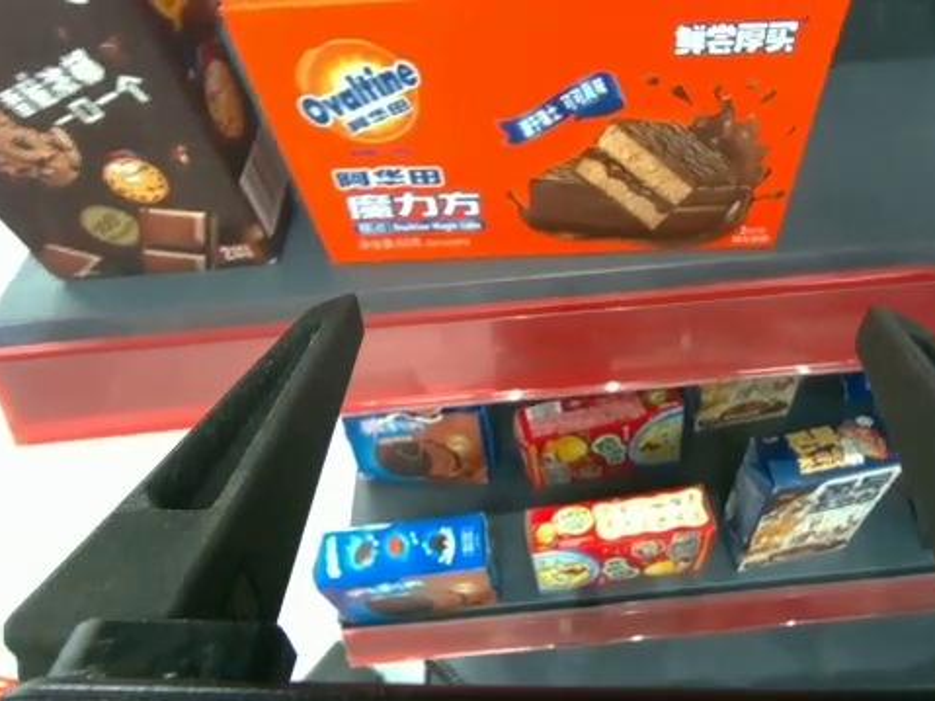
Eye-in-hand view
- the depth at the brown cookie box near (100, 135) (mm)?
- 192mm.
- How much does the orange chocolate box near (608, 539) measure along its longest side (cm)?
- 14.0cm.
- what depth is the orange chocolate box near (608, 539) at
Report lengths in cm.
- 47.4cm.
